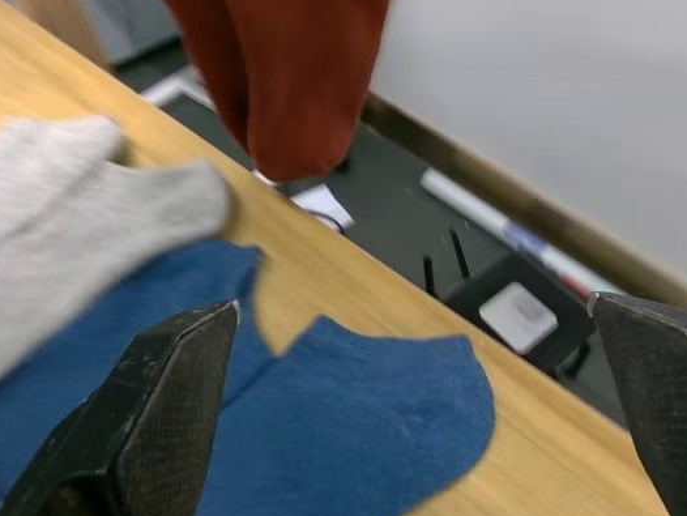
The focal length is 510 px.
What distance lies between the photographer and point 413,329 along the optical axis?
235 mm

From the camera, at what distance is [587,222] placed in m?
0.978

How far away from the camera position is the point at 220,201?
0.975 ft

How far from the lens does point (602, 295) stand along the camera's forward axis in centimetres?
9.9

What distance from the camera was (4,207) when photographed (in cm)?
29.5

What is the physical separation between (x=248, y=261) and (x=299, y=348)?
5.8 cm

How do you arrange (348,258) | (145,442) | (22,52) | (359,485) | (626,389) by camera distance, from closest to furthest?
1. (145,442)
2. (626,389)
3. (359,485)
4. (348,258)
5. (22,52)

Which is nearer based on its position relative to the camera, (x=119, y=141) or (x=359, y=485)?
(x=359, y=485)

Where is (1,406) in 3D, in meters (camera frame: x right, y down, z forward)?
(-0.143, 0.063, 0.220)

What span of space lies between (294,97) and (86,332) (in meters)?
0.152

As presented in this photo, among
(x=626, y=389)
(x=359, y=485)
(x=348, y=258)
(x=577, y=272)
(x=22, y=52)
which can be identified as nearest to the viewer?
(x=626, y=389)

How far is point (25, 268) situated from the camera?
26.6cm

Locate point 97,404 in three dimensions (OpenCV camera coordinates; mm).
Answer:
(-33, 19, 69)

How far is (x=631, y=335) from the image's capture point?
86mm

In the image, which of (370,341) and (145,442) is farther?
(370,341)

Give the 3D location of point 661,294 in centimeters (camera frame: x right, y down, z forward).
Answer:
(60.4, 6.9, 92.9)

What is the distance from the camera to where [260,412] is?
216 mm

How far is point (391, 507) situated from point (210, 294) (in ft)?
0.427

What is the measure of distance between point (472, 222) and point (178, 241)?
2.980ft

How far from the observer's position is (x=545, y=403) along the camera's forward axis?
0.679 feet

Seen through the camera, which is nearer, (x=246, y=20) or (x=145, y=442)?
(x=145, y=442)

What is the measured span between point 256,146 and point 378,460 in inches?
6.97

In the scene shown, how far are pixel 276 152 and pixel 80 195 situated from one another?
0.388 ft
